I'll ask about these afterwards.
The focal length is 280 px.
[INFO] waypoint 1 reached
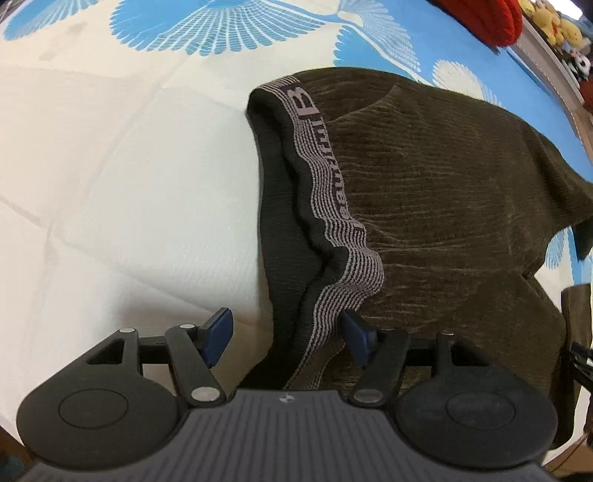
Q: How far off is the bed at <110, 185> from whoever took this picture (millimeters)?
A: 190 millimetres
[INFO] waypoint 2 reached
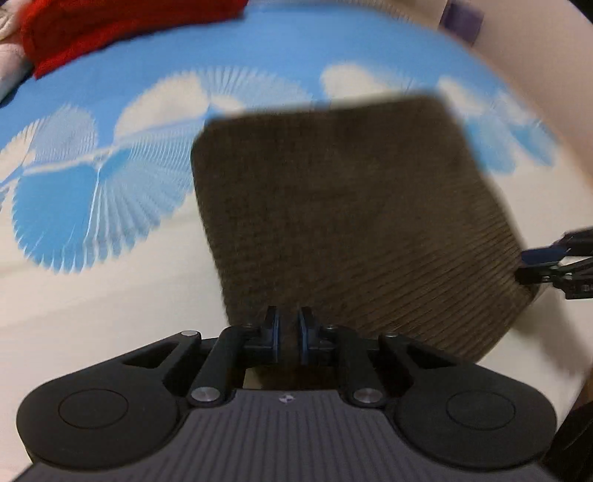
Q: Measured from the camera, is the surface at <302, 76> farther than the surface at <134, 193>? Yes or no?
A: yes
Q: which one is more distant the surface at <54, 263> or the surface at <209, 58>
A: the surface at <209, 58>
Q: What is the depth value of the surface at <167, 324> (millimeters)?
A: 200 millimetres
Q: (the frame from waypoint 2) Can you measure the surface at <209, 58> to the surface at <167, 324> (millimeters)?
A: 506 millimetres
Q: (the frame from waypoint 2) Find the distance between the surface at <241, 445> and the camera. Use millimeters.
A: 43 millimetres
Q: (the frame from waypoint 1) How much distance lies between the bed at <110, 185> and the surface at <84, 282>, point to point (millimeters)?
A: 82 millimetres
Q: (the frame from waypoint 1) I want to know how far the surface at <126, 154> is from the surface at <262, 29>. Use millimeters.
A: 227 millimetres
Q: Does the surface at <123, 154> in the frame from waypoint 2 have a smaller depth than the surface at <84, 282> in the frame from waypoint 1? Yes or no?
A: no
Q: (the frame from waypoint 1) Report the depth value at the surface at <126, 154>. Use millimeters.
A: 198 millimetres
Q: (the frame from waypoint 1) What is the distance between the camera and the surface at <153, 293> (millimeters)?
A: 183 millimetres
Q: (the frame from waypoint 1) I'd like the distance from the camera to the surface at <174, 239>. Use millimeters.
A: 195 millimetres
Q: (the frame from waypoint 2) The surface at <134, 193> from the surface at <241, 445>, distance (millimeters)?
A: 283 millimetres
